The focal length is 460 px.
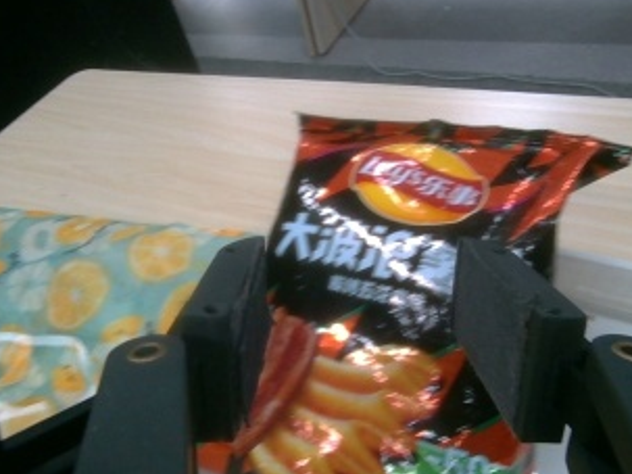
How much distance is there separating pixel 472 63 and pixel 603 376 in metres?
1.639

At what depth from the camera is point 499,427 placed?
0.163 metres

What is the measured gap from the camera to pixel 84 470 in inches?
1.83

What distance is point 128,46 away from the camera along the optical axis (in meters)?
1.371

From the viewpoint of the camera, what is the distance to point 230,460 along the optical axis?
0.676ft

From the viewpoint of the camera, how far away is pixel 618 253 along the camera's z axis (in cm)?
28.5

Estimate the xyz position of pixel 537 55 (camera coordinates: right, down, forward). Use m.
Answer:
(0.723, -0.592, 1.471)

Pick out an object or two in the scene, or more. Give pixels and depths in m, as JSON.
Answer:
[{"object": "chip bag", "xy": [420, 230], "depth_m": 0.198}]

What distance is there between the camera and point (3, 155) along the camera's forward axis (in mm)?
501

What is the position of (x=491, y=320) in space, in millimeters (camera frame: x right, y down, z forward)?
(34, 16, 87)

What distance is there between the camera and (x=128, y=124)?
48.9 cm

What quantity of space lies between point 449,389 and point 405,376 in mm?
17

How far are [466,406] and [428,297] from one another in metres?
0.043

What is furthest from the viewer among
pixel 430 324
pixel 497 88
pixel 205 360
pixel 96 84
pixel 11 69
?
pixel 497 88

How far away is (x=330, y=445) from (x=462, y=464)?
0.052m

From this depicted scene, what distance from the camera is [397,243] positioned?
0.646 ft

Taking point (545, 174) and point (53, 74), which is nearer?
point (545, 174)

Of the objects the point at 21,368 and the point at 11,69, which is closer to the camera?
the point at 21,368
